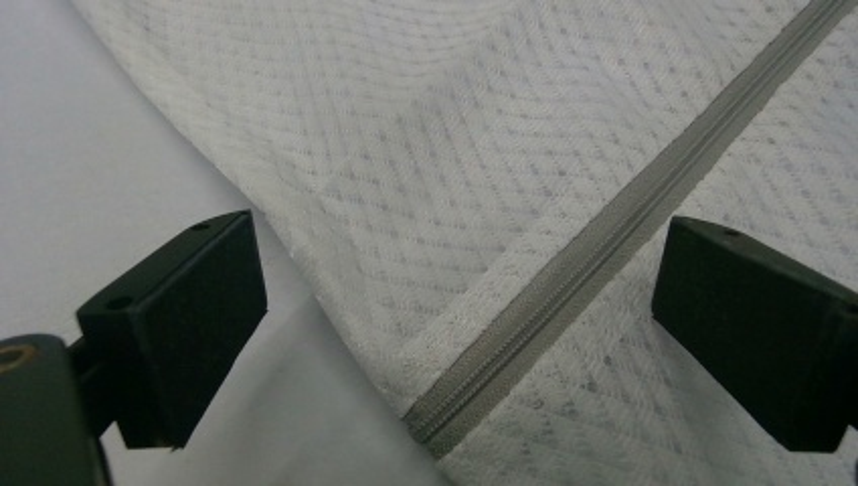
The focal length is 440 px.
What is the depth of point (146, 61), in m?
0.161
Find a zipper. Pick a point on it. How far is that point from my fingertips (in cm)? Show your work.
Where the fingertips would meet: pixel (468, 251), depth ~ 11.2 cm
Zipper: pixel (565, 294), depth ~ 12.1 cm
Ahead = object depth - fingertip depth = 12.1 - 11.2 = 0.9 cm
Right of the fingertips ~ 2.8 cm
Down from the fingertips ~ 1.2 cm
Distance = sqrt(ahead**2 + right**2 + down**2) = sqrt(0.9**2 + 2.8**2 + 1.2**2) = 3.2 cm
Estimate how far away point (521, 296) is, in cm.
12.1
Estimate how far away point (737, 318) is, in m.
0.071
